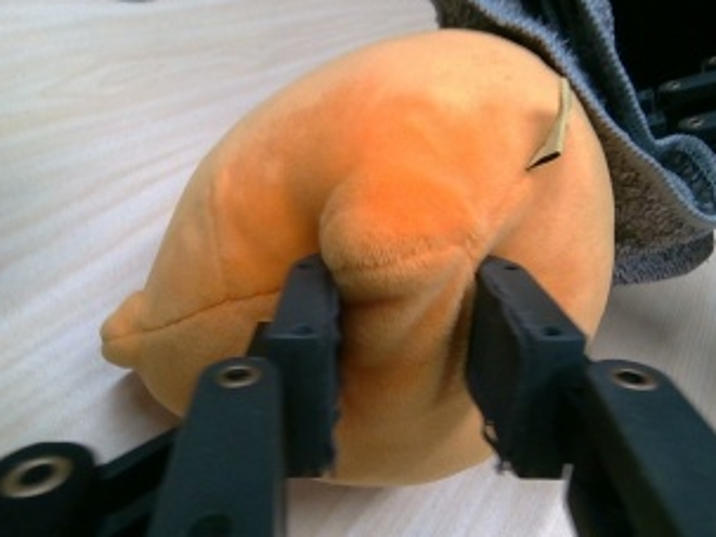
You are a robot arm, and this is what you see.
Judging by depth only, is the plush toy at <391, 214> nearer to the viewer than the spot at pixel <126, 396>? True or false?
True.
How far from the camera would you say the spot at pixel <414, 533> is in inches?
5.9 in.
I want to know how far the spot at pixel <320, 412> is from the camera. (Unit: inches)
3.0 in.
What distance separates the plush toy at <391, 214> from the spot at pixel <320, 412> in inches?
1.4 in.
